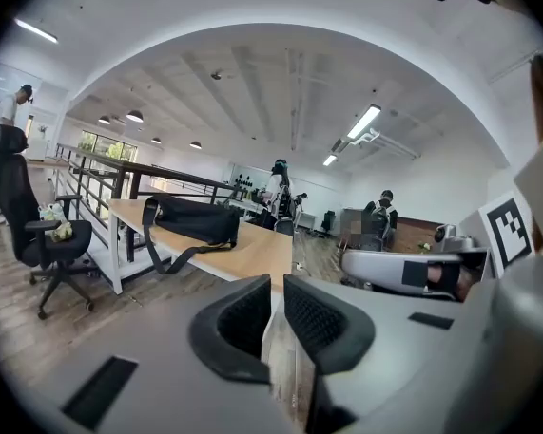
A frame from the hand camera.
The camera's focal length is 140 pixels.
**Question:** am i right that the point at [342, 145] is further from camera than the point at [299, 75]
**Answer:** Yes

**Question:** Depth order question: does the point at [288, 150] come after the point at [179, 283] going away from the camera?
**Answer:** Yes

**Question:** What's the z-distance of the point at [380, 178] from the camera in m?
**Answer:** It's roughly 3.30 m from the lens.

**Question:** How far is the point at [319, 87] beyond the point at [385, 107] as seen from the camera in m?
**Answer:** I'd say 0.46 m.

